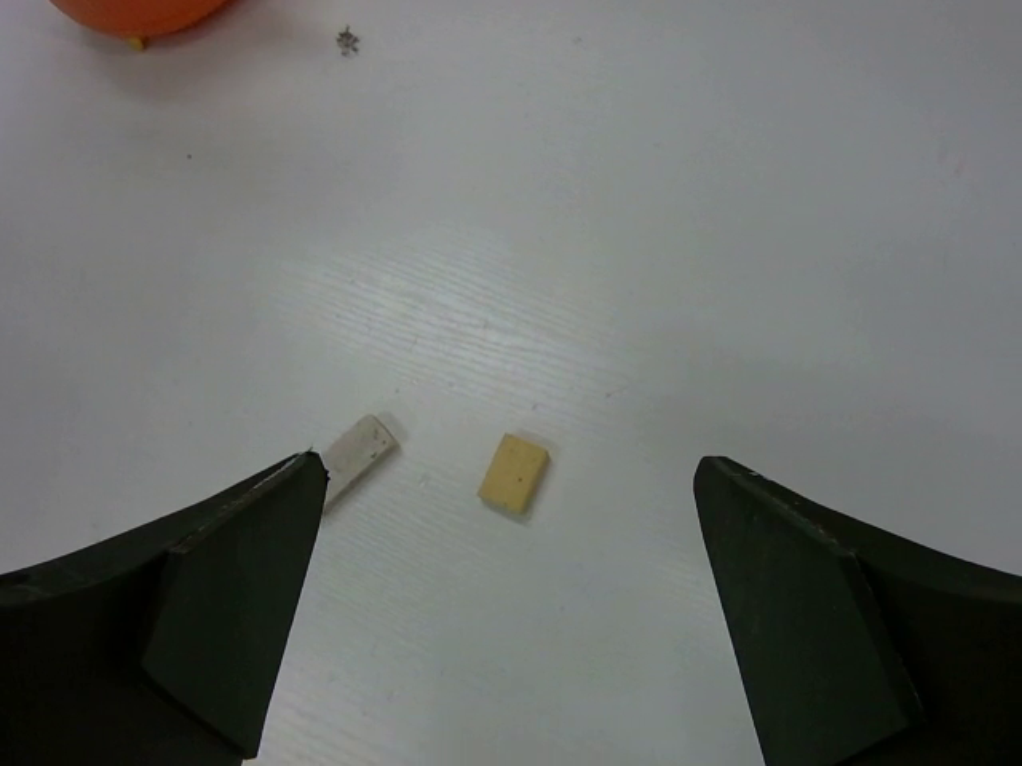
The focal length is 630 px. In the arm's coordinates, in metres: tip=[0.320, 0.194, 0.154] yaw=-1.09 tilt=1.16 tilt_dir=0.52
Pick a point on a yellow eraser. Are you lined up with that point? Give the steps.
Yellow eraser: at (516, 471)
Going straight down, the gripper lands at: (544, 522)
Gap right in the image ≈ -0.012 m
Gap up in the image ≈ 0.022 m
Image right, in the arm's axes = (cos(yaw), sin(yaw)) = (cos(-1.09), sin(-1.09)) = (0.462, -0.887)
Image up, in the arm's axes = (-sin(yaw), cos(yaw)) = (0.887, 0.462)
Move = gap right × image right + gap up × image up = -0.012 × (0.462, -0.887) + 0.022 × (0.887, 0.462) = (0.014, 0.021) m
New position = tip + move = (0.320, 0.194) + (0.014, 0.021) = (0.334, 0.215) m
Length of the move = √(0.014² + 0.021²) = 0.025 m
Lined up (within 0.02 m)? 0.025 ≥ 0.02, so no
